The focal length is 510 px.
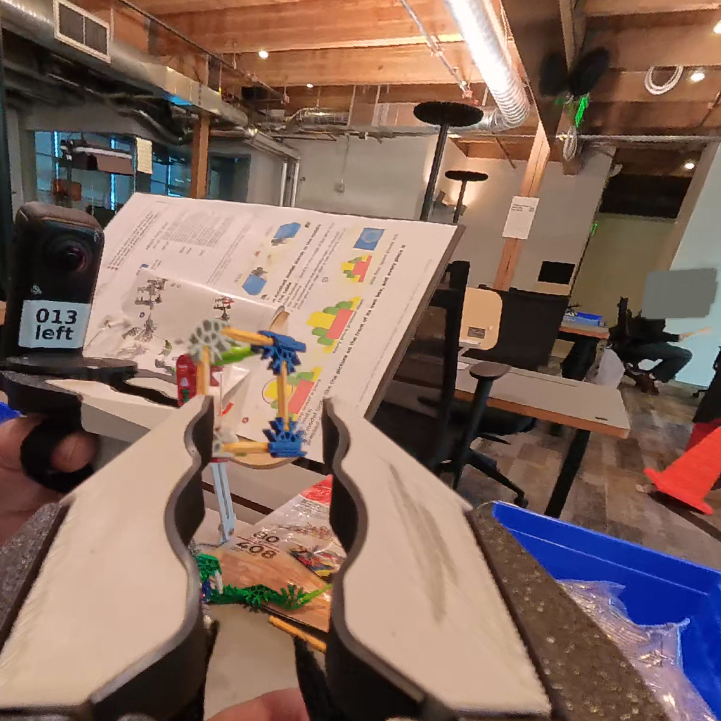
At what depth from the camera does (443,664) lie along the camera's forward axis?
0.064m

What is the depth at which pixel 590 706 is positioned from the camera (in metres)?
0.061

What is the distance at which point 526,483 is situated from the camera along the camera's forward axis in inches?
118.25

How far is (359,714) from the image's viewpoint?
6.8 cm

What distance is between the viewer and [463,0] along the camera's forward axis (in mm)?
4036

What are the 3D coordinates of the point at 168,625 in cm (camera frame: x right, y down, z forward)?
(-2.7, 3.7, 6.2)

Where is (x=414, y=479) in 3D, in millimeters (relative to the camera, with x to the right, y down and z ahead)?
(10, 25, 102)

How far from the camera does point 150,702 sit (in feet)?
0.185

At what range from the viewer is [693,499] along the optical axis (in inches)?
120.29

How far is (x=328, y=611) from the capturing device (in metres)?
0.453

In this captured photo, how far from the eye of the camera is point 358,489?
9.9cm

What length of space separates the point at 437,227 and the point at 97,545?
0.523 meters

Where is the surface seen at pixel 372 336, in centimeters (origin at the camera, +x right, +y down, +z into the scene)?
(0.5, -1.6, 48.8)
